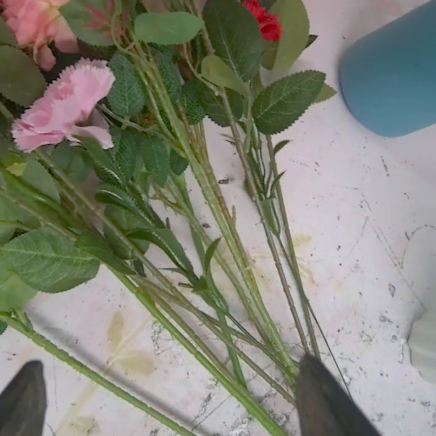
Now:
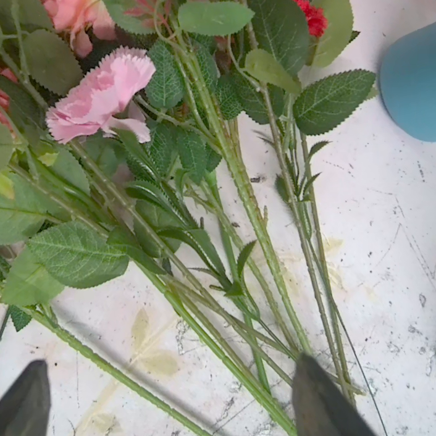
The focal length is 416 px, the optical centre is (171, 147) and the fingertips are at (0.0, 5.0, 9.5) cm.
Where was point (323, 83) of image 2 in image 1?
[277, 85]
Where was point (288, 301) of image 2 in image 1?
[257, 296]
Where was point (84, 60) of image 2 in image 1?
[48, 73]
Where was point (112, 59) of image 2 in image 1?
[72, 70]
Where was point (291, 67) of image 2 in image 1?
[247, 71]
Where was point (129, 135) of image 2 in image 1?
[92, 142]
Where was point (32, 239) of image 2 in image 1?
[3, 247]
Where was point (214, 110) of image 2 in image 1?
[177, 115]
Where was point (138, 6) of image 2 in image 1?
[96, 19]
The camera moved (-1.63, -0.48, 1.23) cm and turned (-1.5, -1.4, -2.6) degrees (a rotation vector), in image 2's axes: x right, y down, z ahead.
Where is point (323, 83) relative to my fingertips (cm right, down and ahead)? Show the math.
In image 1: (277, 85)
Lens distortion: small
Corrected for the turn = (277, 85) rotated by (1.5, 1.4, 2.6) degrees = (291, 79)
Shift in x = 291 - 323 = -32 px
Pixels from centre = 291 - 171 = 120 px
Depth = (focal length * move right - pixels from centre * move ahead) / shift = (416 * (-1.63) - 120 * 1.23) / (-32) = (-678.08 - 147.6) / (-32) = -825.68 / (-32) = 25.8 cm
Right of the camera ~ 9.4 cm
Down from the camera ~ -3.7 cm
Offset = (right, down, depth) - fingertips = (9.4, -3.7, 25.8) - (0.0, 5.0, 9.5) = (9.4, -8.7, 16.3) cm
Between the fingers? no
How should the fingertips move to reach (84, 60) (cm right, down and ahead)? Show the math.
In image 1: (48, 73)
Lens distortion: small
Corrected for the turn = (48, 73) rotated by (1.5, 1.4, 2.6) degrees = (62, 57)
Shift in x = 62 - 84 = -22 px
Pixels from centre = 62 - 171 = -109 px
Depth = (focal length * move right - pixels from centre * move ahead) / shift = (416 * (-1.63) - (-109) * 1.23) / (-22) = (-678.08 - (-134.07)) / (-22) = -544.01 / (-22) = 24.7 cm
Right of the camera ~ -5.2 cm
Down from the camera ~ -4.8 cm
Offset = (right, down, depth) - fingertips = (-5.2, -4.8, 24.7) - (0.0, 5.0, 9.5) = (-5.2, -9.8, 15.2) cm
Between the fingers? no
